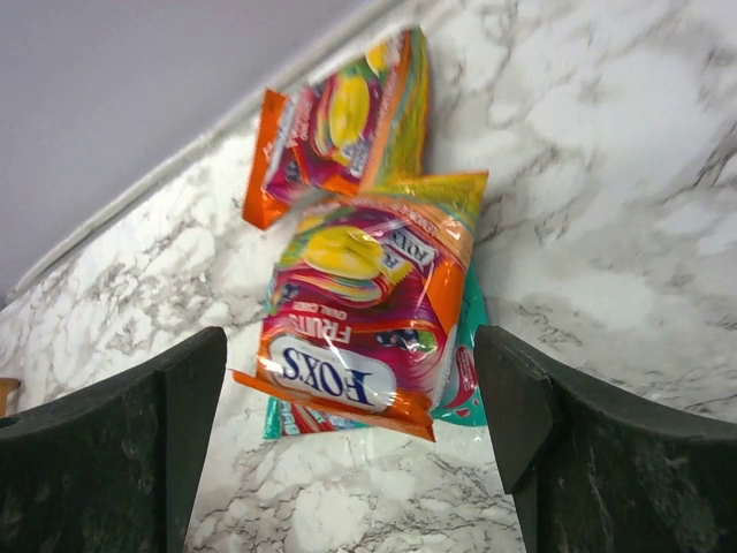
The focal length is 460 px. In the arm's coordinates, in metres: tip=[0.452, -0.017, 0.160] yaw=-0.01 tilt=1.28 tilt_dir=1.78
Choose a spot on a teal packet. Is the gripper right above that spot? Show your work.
Teal packet: at (458, 408)
Where the gripper would land: (501, 374)
Offset right in the image ≈ -0.019 m
Offset up in the image ≈ -0.019 m
Image right, in the arm's axes = (cos(yaw), sin(yaw)) = (cos(-0.01), sin(-0.01)) = (1.000, -0.010)
Image up, in the arm's axes = (-sin(yaw), cos(yaw)) = (0.010, 1.000)
Move = offset right × image right + offset up × image up = -0.019 × (1.000, -0.010) + (-0.019) × (0.010, 1.000) = (-0.019, -0.019) m
Goal = tip + move = (0.452, -0.017) + (-0.019, -0.019) = (0.433, -0.036) m
Length of the move = √((-0.019)² + (-0.019)²) = 0.027 m
Lined up (within 0.02 m)? 0.027 ≥ 0.02, so no
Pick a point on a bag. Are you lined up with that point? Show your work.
Bag: at (349, 131)
Where the gripper would land: (501, 374)
Offset right in the image ≈ -0.078 m
Offset up in the image ≈ 0.171 m
Image right, in the arm's axes = (cos(yaw), sin(yaw)) = (cos(-0.01), sin(-0.01)) = (1.000, -0.010)
Image up, in the arm's axes = (-sin(yaw), cos(yaw)) = (0.010, 1.000)
Move = offset right × image right + offset up × image up = -0.078 × (1.000, -0.010) + 0.171 × (0.010, 1.000) = (-0.076, 0.172) m
Goal = tip + move = (0.452, -0.017) + (-0.076, 0.172) = (0.376, 0.155) m
Length of the move = √((-0.076)² + 0.172²) = 0.188 m
Lined up (within 0.02 m)? 0.188 ≥ 0.02, so no
